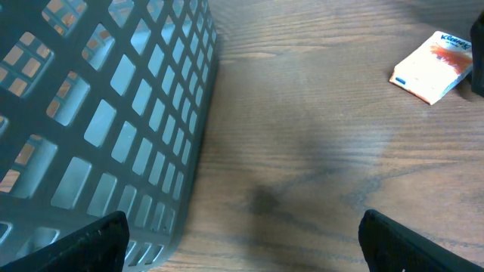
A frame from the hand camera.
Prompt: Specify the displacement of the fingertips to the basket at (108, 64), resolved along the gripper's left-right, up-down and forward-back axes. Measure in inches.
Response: left 3.0, up 1.9 and forward 2.7

